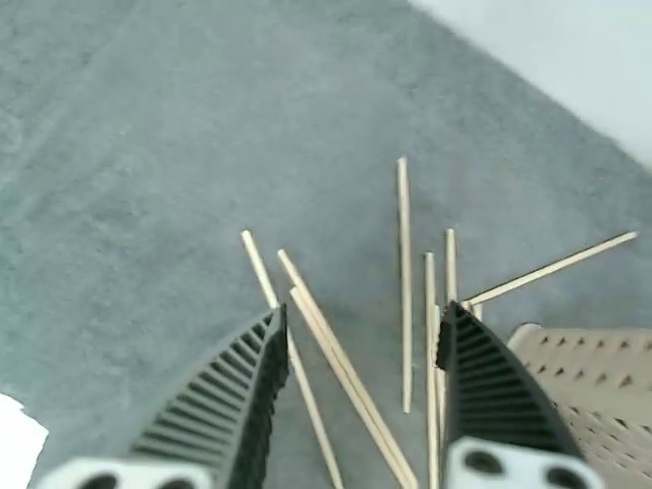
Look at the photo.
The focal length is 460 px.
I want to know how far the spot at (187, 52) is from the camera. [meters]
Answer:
Its depth is about 0.324 meters.
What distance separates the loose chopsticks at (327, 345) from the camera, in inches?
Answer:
Close to 12.7 inches.
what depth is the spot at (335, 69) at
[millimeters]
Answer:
358 millimeters.
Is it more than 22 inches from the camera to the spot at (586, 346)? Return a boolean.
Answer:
False
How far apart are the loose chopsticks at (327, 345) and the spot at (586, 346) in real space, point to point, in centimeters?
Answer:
My estimate is 17.3 centimeters.
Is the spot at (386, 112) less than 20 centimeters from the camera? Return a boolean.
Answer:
False
